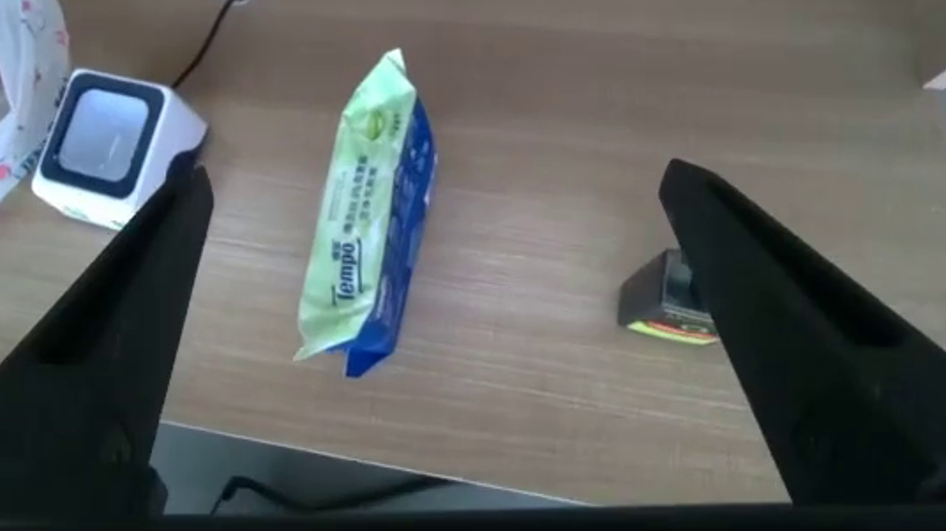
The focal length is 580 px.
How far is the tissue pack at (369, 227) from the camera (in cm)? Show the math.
Physical span ~ 18.5 cm
Opposite edges: (342, 351), (405, 67)
Apparent span = sqrt((405 - 342)**2 + (351 - 67)**2) = 291 px
Depth = focal length * physical span / apparent span = 580 * 18.5 / 291 = 36.9 cm
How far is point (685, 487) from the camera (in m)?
0.38
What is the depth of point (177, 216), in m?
0.10
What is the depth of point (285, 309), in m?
0.44
